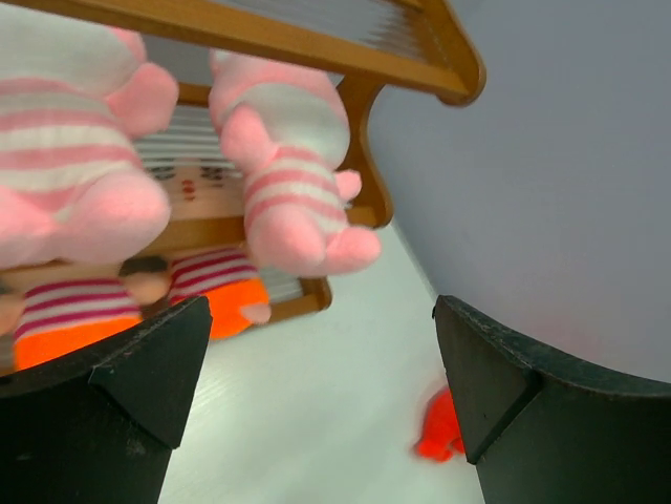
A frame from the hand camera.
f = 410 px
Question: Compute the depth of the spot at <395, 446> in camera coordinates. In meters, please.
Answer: The depth is 0.488m.

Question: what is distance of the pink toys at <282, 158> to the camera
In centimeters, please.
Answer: 26.5cm from the camera.

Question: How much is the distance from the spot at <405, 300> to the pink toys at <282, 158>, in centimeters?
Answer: Looks like 38.5cm.

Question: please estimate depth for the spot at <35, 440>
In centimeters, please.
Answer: 6.5cm, roughly.

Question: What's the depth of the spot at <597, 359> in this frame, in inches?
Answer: Maybe 21.5in.

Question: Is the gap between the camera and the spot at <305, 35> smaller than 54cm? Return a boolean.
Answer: true

